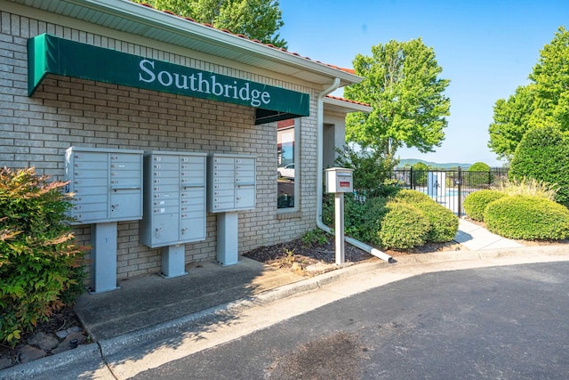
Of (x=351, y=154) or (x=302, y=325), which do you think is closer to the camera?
(x=302, y=325)

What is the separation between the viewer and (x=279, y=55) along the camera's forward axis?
20.9 feet

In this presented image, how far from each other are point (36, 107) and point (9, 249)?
2.35 metres

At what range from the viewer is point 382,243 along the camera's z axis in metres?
7.27

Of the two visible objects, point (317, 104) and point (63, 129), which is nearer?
point (63, 129)

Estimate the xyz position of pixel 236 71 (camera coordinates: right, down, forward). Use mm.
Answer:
(-883, -2156, 6621)

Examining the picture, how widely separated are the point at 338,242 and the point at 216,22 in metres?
18.5

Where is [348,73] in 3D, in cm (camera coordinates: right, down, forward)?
(138, -250, 778)

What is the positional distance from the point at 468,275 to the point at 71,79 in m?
6.93

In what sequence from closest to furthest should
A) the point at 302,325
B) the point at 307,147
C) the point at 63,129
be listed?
the point at 302,325, the point at 63,129, the point at 307,147

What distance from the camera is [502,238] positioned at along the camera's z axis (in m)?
9.20

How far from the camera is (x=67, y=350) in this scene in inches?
134

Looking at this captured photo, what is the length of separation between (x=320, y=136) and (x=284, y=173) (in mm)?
1229

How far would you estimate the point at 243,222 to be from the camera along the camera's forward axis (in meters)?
6.90

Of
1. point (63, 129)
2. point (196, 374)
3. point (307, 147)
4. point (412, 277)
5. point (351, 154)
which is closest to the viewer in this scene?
point (196, 374)

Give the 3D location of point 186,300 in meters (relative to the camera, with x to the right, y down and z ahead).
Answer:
(-1.25, 1.40, 4.61)

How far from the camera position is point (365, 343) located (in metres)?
3.68

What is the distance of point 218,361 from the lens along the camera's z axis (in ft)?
10.8

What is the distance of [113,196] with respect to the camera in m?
4.86

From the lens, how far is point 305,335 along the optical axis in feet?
12.7

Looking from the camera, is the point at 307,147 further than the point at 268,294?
Yes

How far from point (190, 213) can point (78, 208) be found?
60.9 inches

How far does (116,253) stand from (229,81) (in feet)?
9.70
